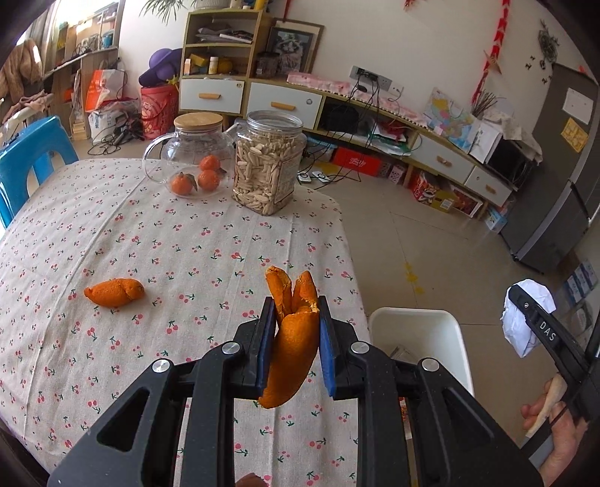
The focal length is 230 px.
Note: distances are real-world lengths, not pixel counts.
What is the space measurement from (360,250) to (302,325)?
2.554 ft

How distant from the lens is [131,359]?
0.585 ft

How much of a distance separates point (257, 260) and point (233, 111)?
1067 mm

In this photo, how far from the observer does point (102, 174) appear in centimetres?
35.2

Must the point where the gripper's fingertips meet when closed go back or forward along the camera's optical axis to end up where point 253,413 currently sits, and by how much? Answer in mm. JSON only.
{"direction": "forward", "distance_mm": 48}

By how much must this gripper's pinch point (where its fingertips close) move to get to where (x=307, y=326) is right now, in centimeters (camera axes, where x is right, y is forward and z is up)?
(0.6, -3.1, 0.0)

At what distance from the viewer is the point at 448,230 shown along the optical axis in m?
1.117

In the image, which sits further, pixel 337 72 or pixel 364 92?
pixel 337 72

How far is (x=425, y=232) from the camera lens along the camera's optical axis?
104.1 centimetres

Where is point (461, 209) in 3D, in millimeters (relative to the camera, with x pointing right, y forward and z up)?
(1195, 1334, 279)

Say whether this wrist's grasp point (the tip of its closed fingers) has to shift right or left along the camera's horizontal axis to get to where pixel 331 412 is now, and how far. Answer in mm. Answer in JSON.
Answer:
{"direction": "right", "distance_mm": 38}

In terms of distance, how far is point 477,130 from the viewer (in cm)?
103.2

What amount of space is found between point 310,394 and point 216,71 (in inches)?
55.09

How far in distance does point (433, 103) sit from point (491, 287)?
1.160 m

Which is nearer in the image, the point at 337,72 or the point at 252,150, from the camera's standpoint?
the point at 252,150

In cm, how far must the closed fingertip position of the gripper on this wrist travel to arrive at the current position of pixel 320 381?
14.1

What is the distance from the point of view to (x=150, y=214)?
31.8 centimetres

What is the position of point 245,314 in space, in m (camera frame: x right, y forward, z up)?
(-0.057, 0.253, -0.076)

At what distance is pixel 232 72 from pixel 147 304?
50.64 inches

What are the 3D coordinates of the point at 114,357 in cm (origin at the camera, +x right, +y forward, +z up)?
(-19.6, 17.2, -11.9)

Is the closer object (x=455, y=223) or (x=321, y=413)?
(x=321, y=413)

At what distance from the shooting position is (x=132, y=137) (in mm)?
1093

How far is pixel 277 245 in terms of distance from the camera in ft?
1.096

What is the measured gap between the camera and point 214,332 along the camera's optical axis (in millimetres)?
229

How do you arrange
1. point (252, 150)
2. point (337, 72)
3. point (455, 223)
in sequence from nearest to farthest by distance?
point (252, 150)
point (337, 72)
point (455, 223)

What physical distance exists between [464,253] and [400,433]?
1.326m

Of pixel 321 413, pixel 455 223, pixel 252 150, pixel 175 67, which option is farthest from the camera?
pixel 455 223
